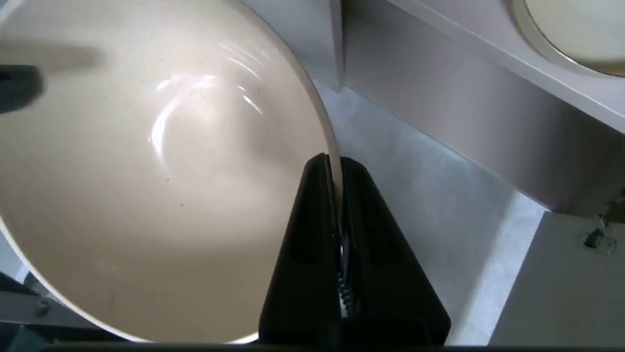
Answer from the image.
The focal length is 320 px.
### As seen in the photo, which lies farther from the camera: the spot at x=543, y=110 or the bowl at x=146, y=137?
It would be the spot at x=543, y=110.

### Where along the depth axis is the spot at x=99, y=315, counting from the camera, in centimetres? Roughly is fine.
It's about 16 cm away.

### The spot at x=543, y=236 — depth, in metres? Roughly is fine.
I'd estimate 0.47 m.

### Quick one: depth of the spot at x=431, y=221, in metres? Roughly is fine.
Roughly 0.64 m from the viewpoint.

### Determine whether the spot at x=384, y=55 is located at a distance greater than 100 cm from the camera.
nope

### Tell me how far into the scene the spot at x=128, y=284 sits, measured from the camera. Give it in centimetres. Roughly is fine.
The depth is 17 cm.

